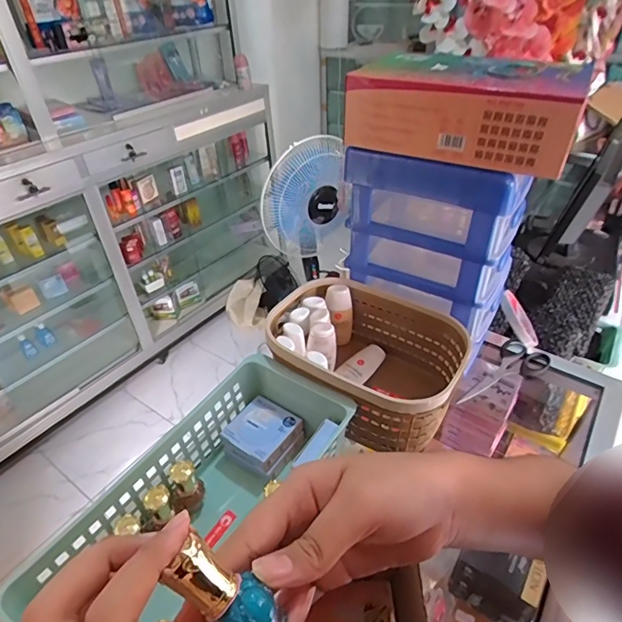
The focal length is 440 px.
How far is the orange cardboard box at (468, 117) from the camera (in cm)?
44.7
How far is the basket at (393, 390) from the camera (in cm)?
53.9
